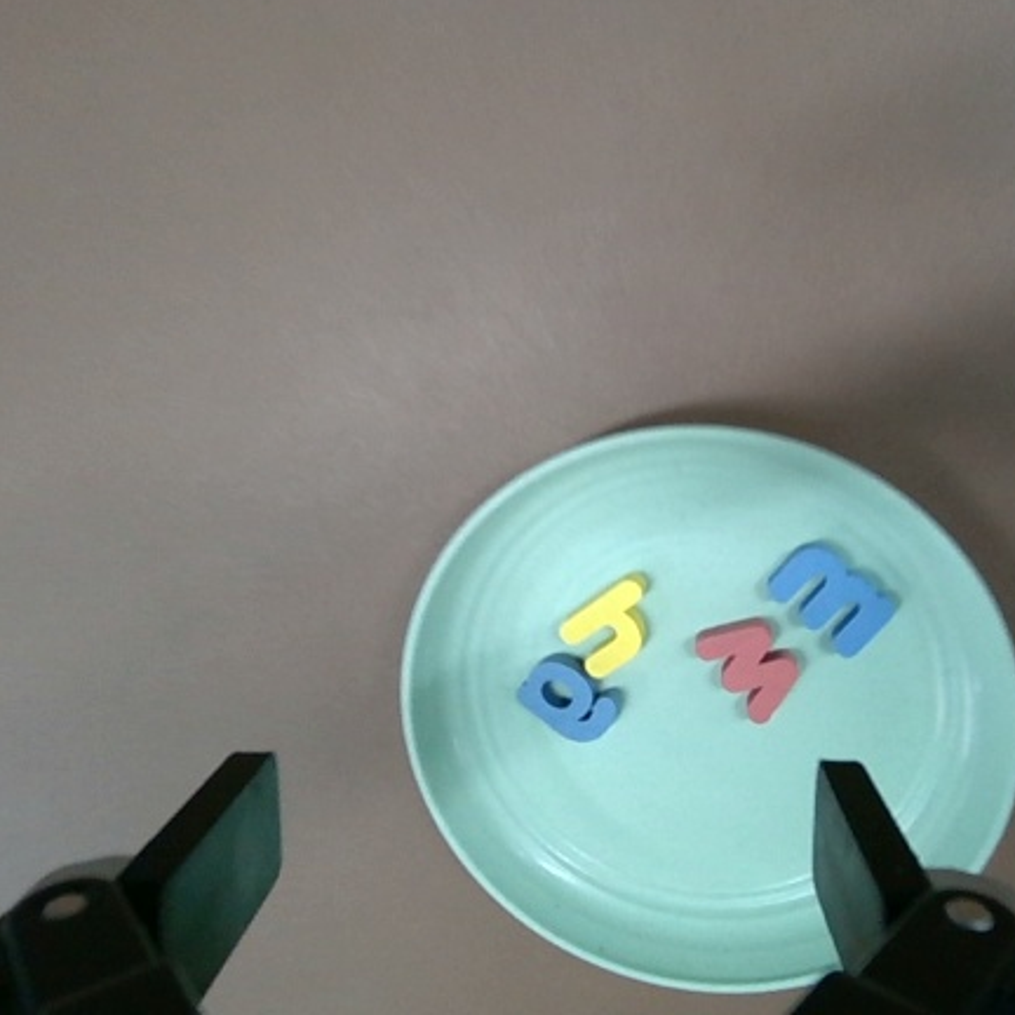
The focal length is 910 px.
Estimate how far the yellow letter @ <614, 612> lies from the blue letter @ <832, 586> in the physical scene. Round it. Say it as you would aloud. Seven centimetres
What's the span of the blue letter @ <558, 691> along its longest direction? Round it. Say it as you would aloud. Three centimetres
